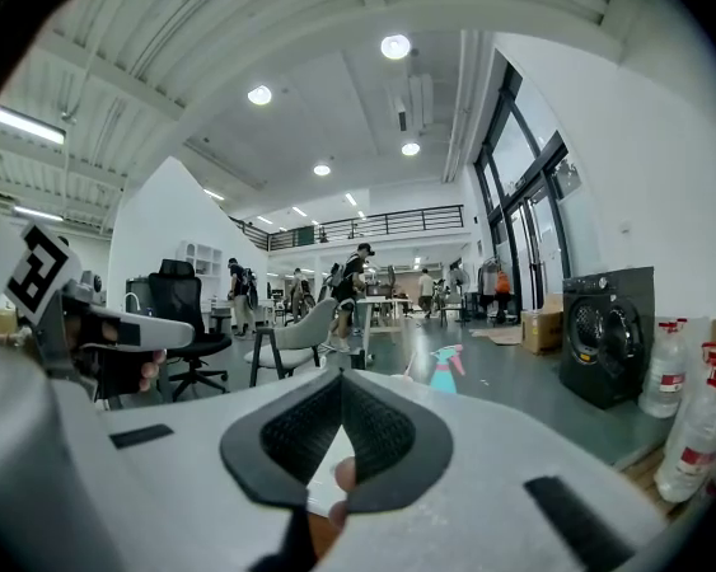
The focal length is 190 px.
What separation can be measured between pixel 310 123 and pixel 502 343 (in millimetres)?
6661

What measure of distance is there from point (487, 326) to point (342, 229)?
17.872 feet

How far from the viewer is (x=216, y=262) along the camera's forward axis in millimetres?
3706

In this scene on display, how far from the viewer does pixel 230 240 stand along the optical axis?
168.44 inches

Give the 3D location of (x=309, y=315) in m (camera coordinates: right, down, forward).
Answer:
(-0.260, 0.164, 1.012)

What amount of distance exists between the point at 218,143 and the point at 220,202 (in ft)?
12.621

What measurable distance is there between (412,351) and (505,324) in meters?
2.405

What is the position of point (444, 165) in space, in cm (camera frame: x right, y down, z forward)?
(296.3, -396.3, 550.2)

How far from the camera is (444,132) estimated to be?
4394mm

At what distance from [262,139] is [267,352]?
6.484 m

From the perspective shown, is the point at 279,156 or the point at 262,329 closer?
the point at 262,329

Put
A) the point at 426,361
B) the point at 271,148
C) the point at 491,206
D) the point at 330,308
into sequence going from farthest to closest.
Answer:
the point at 271,148 > the point at 491,206 > the point at 426,361 > the point at 330,308

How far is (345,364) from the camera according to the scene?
2.161 metres

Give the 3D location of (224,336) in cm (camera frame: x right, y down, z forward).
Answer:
(-113.6, 44.9, 140.9)

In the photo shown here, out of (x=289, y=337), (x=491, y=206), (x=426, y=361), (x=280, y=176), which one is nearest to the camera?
(x=289, y=337)

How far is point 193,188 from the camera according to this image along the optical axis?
3.002 meters

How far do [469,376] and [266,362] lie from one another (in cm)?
174.8

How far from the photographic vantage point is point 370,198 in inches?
260.36

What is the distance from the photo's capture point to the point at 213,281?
3.562m

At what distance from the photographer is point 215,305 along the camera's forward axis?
3456mm

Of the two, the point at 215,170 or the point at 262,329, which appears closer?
the point at 262,329

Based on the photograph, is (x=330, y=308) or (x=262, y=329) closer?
(x=262, y=329)

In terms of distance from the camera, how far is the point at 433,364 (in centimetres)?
205.4
